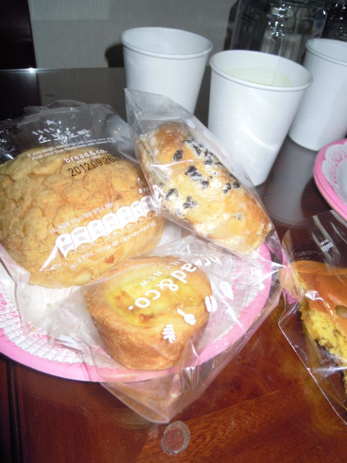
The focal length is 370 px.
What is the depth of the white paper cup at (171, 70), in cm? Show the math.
Edges: (120, 37), (207, 61)
Real size ~ 7.9 cm
Size in pixels = sqrt((207 - 120)**2 + (61 - 37)**2) = 90 px
Depth = focal length * real size / size in pixels = 370 * 7.9 / 90 = 32.5 cm
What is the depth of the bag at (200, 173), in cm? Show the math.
Edges: (124, 90), (260, 246)
Real size ~ 13.9 cm
Size in pixels = sqrt((260 - 124)**2 + (246 - 90)**2) = 207 px
Depth = focal length * real size / size in pixels = 370 * 13.9 / 207 = 24.8 cm
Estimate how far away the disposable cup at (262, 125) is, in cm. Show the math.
Edges: (257, 51), (257, 186)
Real size ~ 10.7 cm
Size in pixels = 186 - 51 = 135 px
Depth = focal length * real size / size in pixels = 370 * 10.7 / 135 = 29.3 cm
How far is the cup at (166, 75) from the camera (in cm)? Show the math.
Edges: (120, 38), (206, 62)
Real size ~ 7.9 cm
Size in pixels = sqrt((206 - 120)**2 + (62 - 38)**2) = 89 px
Depth = focal length * real size / size in pixels = 370 * 7.9 / 89 = 32.8 cm
